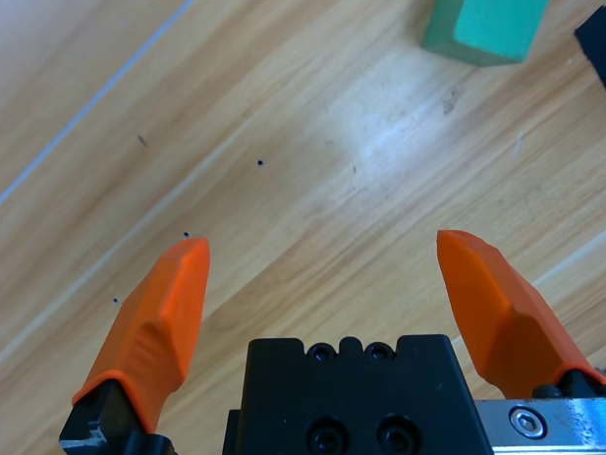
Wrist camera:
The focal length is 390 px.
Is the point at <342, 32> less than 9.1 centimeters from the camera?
no
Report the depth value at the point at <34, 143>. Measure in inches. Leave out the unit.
8.9
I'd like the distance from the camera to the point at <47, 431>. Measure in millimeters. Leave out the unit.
292
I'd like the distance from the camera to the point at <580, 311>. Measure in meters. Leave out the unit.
0.292
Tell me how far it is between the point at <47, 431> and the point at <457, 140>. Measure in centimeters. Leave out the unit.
36.5
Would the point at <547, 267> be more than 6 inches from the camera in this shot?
yes
